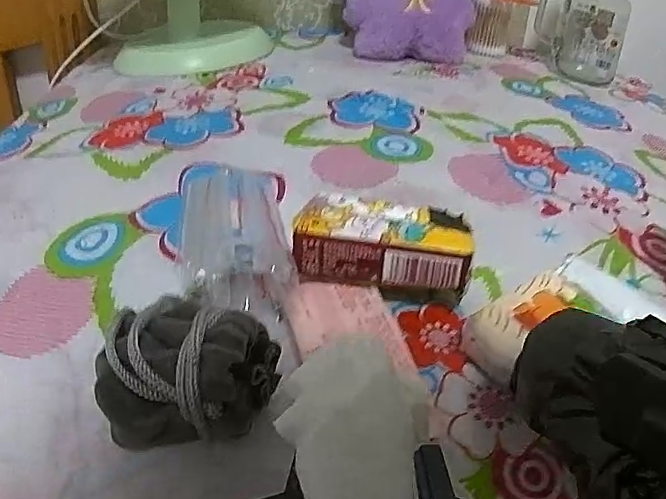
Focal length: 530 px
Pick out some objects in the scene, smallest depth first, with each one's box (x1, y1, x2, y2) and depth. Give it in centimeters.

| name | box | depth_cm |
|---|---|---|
| clear plastic package | [179, 165, 298, 371] | 20.2 |
| pink packet | [284, 282, 419, 380] | 20.5 |
| yellow brown snack box | [293, 193, 474, 295] | 20.5 |

